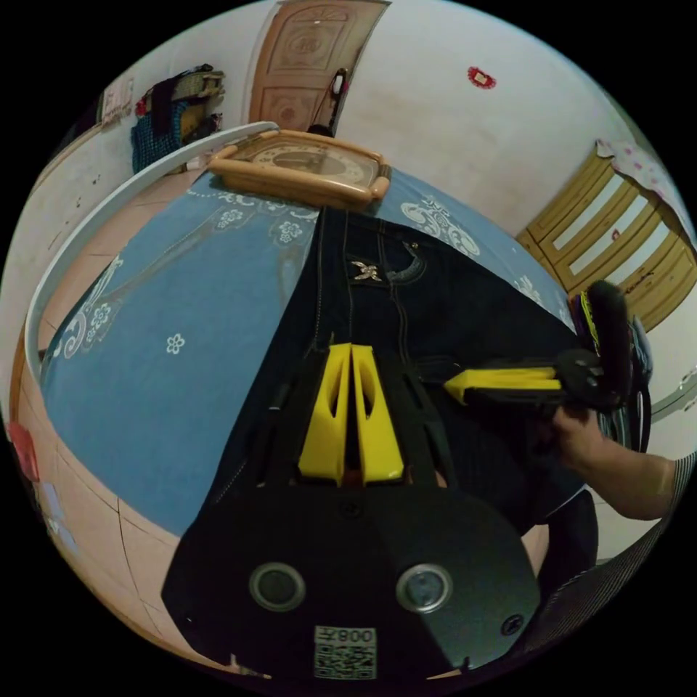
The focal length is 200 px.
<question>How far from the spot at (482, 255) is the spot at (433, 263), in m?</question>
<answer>Roughly 0.320 m in a straight line.</answer>
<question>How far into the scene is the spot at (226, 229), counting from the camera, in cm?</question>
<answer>30.3 cm from the camera.</answer>
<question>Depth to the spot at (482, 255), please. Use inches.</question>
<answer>Roughly 21.4 in from the viewpoint.</answer>
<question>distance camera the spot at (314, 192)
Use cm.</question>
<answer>Close to 34.8 cm.</answer>
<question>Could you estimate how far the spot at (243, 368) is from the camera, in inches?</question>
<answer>I'd estimate 9.2 in.</answer>
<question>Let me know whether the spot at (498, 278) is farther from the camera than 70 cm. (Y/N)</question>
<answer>N</answer>
